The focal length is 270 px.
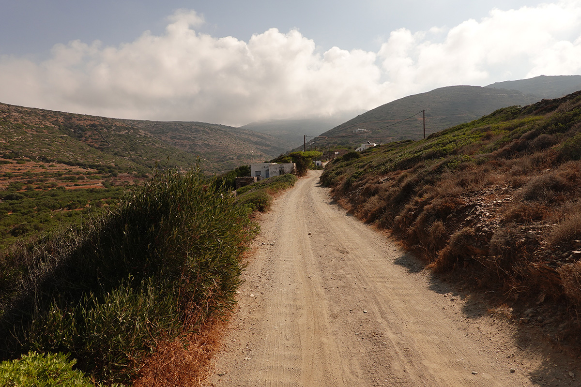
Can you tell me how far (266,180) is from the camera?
35.7m

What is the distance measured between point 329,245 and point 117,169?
282 feet

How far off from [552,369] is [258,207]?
13.9 metres

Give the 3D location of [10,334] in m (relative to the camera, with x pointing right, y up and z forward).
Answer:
(-3.63, -1.82, 3.44)

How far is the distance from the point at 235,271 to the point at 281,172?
4478 cm

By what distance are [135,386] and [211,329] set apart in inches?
61.0

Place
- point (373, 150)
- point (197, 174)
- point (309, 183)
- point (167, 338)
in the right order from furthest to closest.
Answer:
point (373, 150) > point (309, 183) > point (197, 174) > point (167, 338)

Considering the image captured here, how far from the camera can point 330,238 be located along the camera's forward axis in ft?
35.4

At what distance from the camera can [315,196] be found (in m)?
22.5

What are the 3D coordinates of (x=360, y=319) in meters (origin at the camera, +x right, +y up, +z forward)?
(1.39, -2.50, 5.28)

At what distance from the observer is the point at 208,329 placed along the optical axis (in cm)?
487

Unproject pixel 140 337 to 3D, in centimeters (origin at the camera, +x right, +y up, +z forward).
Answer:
(-203, -195, 360)

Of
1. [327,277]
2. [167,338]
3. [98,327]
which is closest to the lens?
[98,327]

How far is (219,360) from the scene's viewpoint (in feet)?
14.3

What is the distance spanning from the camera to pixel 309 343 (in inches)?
183

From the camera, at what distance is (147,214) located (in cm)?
505

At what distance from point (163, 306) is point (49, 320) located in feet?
4.38

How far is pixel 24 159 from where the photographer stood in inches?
2739

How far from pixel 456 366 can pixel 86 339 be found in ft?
16.6

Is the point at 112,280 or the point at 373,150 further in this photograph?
the point at 373,150

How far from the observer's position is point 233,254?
19.1 ft

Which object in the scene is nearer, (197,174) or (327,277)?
(197,174)

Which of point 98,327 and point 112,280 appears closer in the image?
point 98,327
